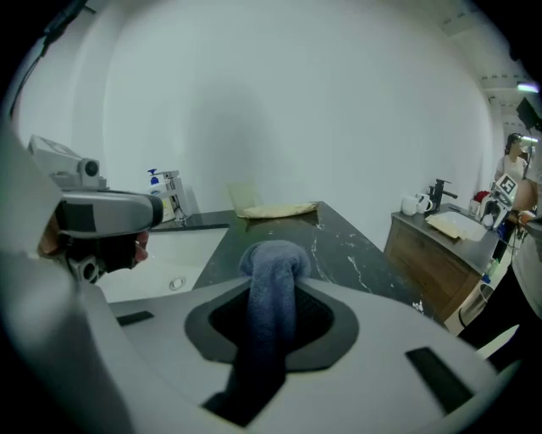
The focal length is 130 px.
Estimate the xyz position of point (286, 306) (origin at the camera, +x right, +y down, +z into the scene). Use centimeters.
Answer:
(1.0, 6.1, 7.3)

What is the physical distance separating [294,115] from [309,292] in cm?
47.8

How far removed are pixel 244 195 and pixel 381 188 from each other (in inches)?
22.63

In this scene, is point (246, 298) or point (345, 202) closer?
point (246, 298)

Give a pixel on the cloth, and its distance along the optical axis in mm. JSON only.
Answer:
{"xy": [273, 263], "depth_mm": 85}

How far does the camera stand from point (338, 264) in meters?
0.16

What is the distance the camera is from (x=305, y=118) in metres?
0.36

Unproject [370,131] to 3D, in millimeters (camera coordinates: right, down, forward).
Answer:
(383, -320, 372)

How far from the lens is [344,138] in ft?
1.27

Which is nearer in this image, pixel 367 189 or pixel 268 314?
pixel 268 314

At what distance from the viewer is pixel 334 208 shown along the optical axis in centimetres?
48.7

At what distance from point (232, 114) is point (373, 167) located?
57.1cm

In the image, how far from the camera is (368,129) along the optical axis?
368 mm

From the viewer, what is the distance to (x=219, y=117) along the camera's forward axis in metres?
0.36

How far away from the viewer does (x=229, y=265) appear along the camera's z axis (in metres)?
0.19

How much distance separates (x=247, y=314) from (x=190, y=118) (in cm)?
56.7

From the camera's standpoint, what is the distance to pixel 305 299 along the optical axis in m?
0.07
